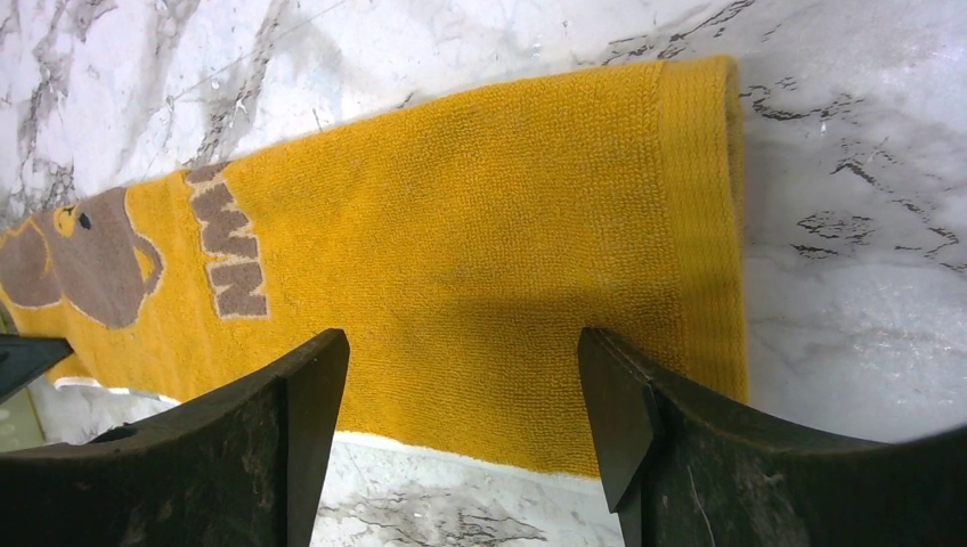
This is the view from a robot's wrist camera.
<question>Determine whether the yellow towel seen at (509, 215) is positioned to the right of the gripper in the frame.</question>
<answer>Yes</answer>
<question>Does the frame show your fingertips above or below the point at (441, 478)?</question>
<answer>Above</answer>
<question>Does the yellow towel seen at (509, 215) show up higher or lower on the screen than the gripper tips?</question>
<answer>Higher</answer>
